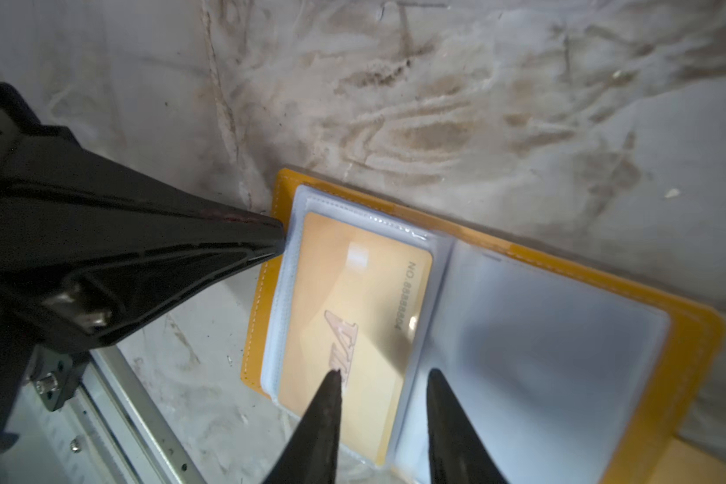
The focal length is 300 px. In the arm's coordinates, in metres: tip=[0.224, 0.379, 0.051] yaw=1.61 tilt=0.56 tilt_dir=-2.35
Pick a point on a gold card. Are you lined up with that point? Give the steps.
Gold card: at (357, 304)
Where the gripper would land: (400, 357)
Error right in the image ≈ -0.018 m
Error up in the image ≈ 0.018 m
Image right, in the arm's axes = (cos(yaw), sin(yaw)) = (cos(1.61), sin(1.61)) = (-0.039, 0.999)
Image up, in the arm's axes = (-sin(yaw), cos(yaw)) = (-0.999, -0.039)
Move = error right × image right + error up × image up = -0.018 × (-0.039, 0.999) + 0.018 × (-0.999, -0.039) = (-0.017, -0.019) m
Target = tip + move = (0.224, 0.379) + (-0.017, -0.019) = (0.207, 0.360) m
Distance to move = √((-0.017)² + (-0.019)²) = 0.025 m
Lined up (within 0.02 m)? 0.025 ≥ 0.02, so no
